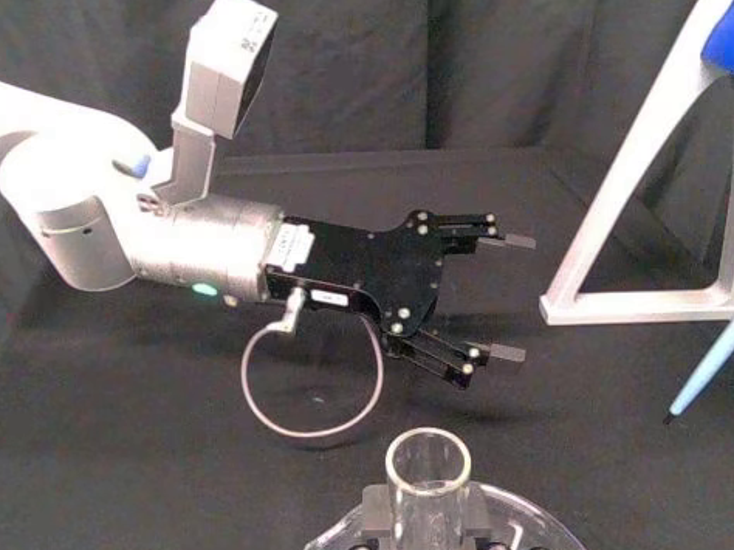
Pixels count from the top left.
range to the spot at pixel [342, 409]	40 cm
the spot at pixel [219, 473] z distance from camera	36 cm
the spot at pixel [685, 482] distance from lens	36 cm
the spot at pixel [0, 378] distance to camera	43 cm
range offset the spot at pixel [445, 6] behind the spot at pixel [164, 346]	23 cm
